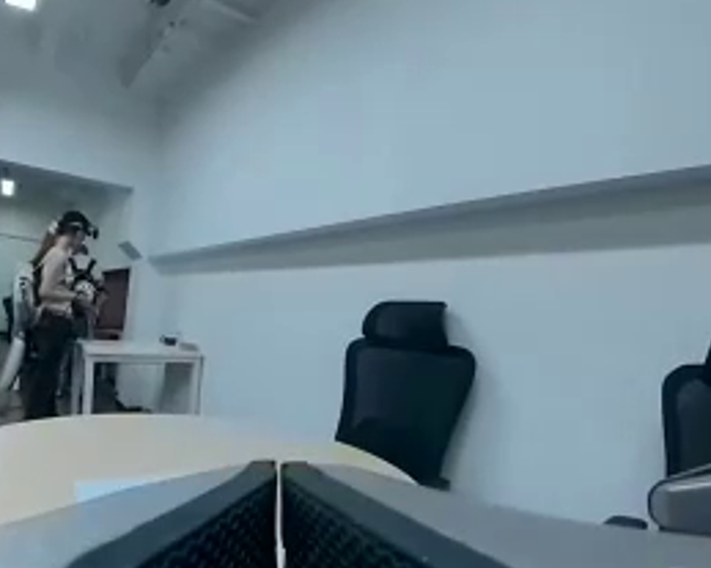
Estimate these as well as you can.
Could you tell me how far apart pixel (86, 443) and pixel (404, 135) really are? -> 1.4 metres
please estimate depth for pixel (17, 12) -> 2.3 metres or so.
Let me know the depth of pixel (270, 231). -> Somewhere near 2.1 metres.
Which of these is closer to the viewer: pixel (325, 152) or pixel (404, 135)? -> Pixel (404, 135) sits closer.
